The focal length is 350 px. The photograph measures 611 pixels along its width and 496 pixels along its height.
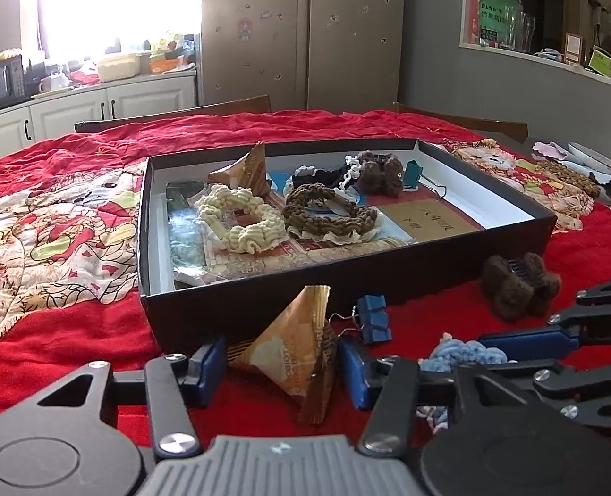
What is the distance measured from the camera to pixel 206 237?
255 mm

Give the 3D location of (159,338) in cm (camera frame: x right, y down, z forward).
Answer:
(-7.2, 4.5, 15.9)

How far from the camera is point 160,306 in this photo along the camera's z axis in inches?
5.87

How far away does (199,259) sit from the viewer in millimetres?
231

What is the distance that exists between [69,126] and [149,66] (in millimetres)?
552

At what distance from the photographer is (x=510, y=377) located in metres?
0.135

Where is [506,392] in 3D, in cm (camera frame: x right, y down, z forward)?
(5.3, 3.7, 7.6)

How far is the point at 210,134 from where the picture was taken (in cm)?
49.9

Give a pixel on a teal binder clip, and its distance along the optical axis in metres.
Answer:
[413, 175], 0.353 metres

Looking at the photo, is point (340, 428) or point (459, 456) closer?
point (459, 456)

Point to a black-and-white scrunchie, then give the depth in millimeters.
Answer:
(324, 175), 344 millimeters

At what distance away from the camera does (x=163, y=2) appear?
1.619m

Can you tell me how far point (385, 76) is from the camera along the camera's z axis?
150.5 centimetres

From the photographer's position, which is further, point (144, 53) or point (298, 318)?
point (144, 53)

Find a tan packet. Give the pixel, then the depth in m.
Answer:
(290, 353), 0.142 m

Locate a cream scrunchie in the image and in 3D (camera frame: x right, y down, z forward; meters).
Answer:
(234, 219), at (-0.053, -0.021, 0.258)

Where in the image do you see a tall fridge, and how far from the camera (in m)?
(304,33), 1.295 m

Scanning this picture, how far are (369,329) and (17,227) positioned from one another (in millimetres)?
344

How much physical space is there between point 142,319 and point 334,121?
538mm

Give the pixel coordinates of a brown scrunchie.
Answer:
(324, 217)

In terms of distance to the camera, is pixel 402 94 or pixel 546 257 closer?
pixel 546 257

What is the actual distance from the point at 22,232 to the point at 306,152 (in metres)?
0.310

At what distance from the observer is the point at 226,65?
1.275 metres
